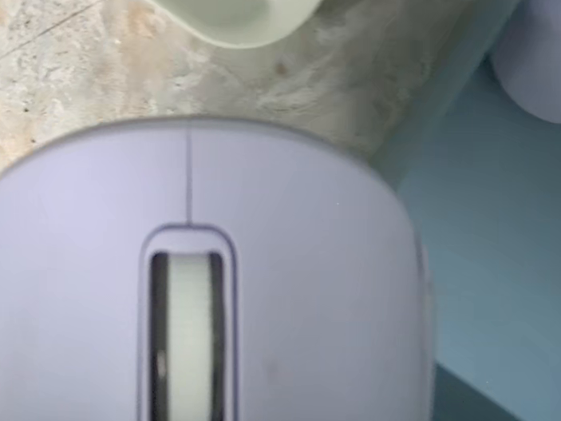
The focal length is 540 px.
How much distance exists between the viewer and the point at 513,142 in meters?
0.23

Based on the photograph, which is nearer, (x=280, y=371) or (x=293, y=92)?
(x=280, y=371)

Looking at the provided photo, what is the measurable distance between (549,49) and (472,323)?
100mm

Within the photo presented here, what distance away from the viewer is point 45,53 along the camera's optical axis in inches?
6.92

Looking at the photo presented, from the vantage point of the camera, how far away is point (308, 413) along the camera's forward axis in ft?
0.21

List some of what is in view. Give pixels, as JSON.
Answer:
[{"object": "lavender mouse", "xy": [189, 371]}]

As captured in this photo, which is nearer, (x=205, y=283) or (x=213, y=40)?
(x=205, y=283)

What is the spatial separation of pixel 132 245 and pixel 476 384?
214 millimetres

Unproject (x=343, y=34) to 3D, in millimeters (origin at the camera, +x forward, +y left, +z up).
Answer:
(202, -22, 61)

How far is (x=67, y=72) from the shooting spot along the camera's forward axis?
0.587ft

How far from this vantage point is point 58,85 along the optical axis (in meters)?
0.18

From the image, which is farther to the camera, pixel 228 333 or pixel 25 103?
pixel 25 103

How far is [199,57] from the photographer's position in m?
0.19

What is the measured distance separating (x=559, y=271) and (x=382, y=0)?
0.12 m

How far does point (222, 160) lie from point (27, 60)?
14.7 centimetres

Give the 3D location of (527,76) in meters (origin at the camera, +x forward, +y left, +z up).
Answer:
(0.207, -0.084, 0.045)

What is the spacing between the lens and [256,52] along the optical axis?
19.5cm

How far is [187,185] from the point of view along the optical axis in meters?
0.06
